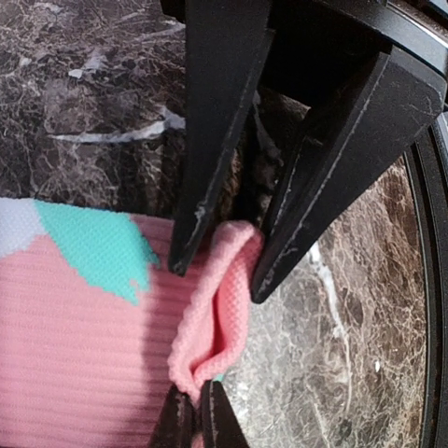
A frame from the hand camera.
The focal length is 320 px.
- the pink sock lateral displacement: left by 5.0 cm
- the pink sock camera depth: 8.6 cm
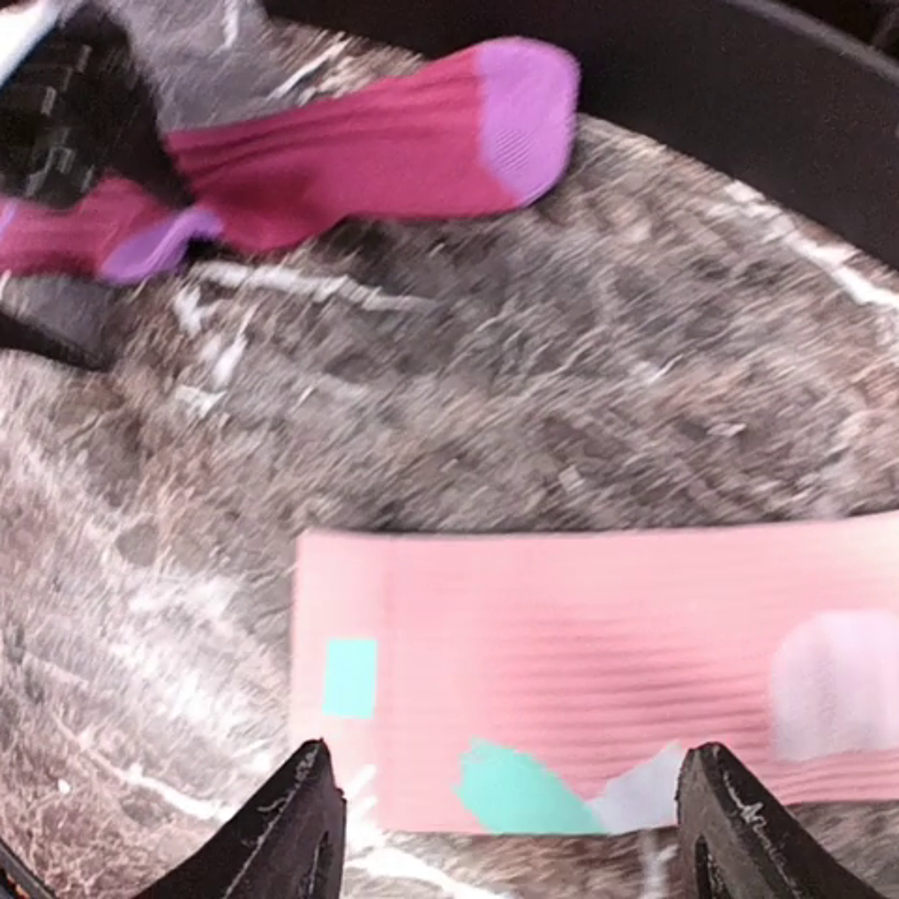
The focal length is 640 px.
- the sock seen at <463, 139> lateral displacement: left by 1.9 cm
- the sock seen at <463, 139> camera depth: 20.9 cm
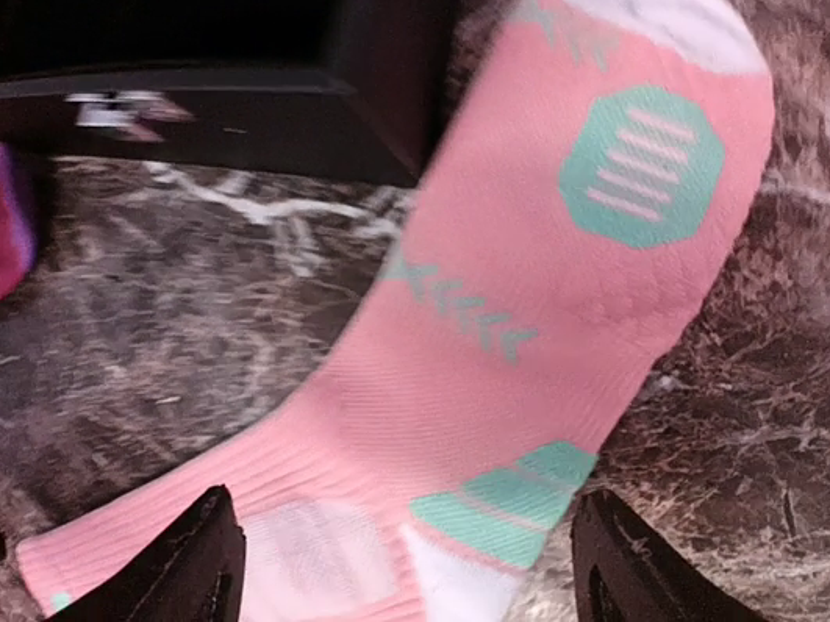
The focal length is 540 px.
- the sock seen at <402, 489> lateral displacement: left by 0.3 cm
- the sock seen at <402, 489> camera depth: 15.1 cm
